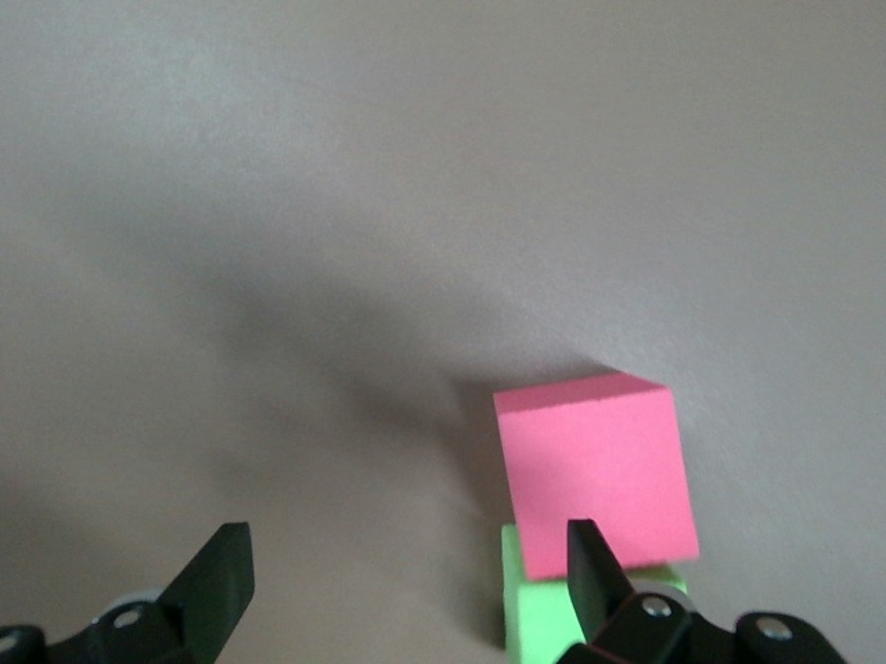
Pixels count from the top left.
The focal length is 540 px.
Q1. What translation of the gripper, in its own frame, lands the fingertips on the green block at x=533, y=624? Reply in plain English.
A1. The TCP reaches the green block at x=533, y=624 after a tool-frame translation of 4.1 cm to the right, 4.1 cm down and 1.2 cm forward.

Q2. Is the pointing axis of your fingers within 4.1 cm of the red block at x=595, y=472? (Y/N)
A2. N.

Q3. Please report the distance between the lens and the red block at x=595, y=472. Reply in plain English.
A3. The red block at x=595, y=472 lies at roughly 18.8 cm from the camera.

